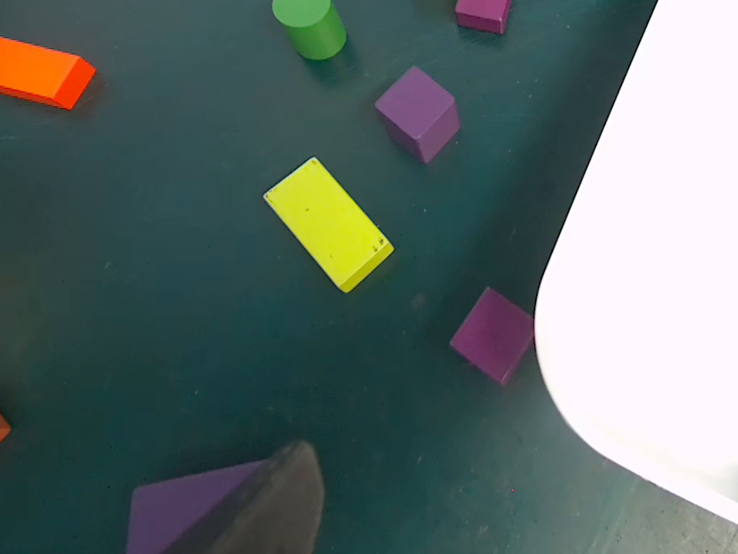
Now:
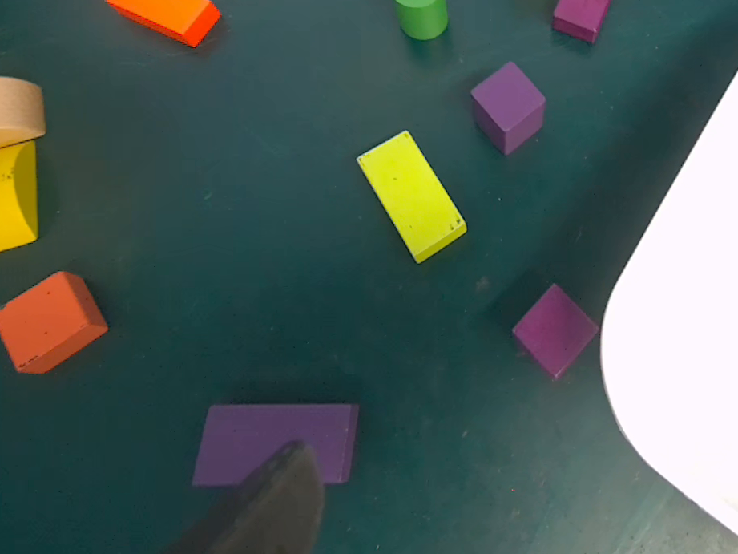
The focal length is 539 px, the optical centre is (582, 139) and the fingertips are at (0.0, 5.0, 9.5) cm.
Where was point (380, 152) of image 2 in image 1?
[288, 185]
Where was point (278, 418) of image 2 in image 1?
[210, 485]
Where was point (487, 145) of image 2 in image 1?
[405, 157]
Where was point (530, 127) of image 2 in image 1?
[445, 131]
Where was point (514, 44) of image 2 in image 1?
[420, 48]
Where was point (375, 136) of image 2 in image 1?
[281, 169]
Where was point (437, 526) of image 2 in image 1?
out of view
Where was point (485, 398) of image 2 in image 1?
[435, 417]
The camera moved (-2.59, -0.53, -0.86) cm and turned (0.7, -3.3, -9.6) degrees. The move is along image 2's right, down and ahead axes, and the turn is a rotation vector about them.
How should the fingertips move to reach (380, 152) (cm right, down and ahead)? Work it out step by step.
Match in image 1: (288, 185)
Lens distortion: small
Without the rotation = (288, 185) rotated by (-0.7, 3.3, 9.6) degrees = (323, 144)
Shift in x = 323 − 380 = -57 px
Pixels from centre = 323 − 582 = -259 px
Depth = (focal length × move right − pixels from centre × move ahead) ÷ shift = (539 × (-2.59) − (-259) × (-0.86)) ÷ (-57) = (-1396.01 − 222.74) ÷ (-57) = -1618.75 ÷ (-57) = 28.4 cm
Right of the camera = (x − centre x) × depth ÷ focal length = (380 − 582) × 28.4 ÷ 539 = -10.6 cm
Down from the camera = (y − centre y) × depth ÷ focal length = (152 − 139) × 28.4 ÷ 539 = 0.7 cm
Offset = (right, down, depth) − fingertips = (-10.6, 0.7, 28.4) − (0.0, 5.0, 9.5) = (-10.6, -4.3, 18.9) cm
Is that point where the fingertips would close? no
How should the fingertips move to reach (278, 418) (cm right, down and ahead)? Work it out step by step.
Match in image 1: (210, 485)
Lens distortion: small
Without the rotation = (210, 485) rotated by (-0.7, 3.3, 9.6) degrees = (201, 418)
Shift in x = 201 − 278 = -77 px
Pixels from centre = 201 − 582 = -381 px
Depth = (focal length × move right − pixels from centre × move ahead) ÷ shift = (539 × (-2.59) − (-381) × (-0.86)) ÷ (-77) = (-1396.01 − 327.66) ÷ (-77) = -1723.67 ÷ (-77) = 22.4 cm
Right of the camera ≈ -12.6 cm
Down from the camera ≈ 10.8 cm
Offset = (right, down, depth) − fingertips = (-12.6, 10.8, 22.4) − (0.0, 5.0, 9.5) = (-12.6, 5.8, 12.9) cm
Is that point where the fingertips would close? no
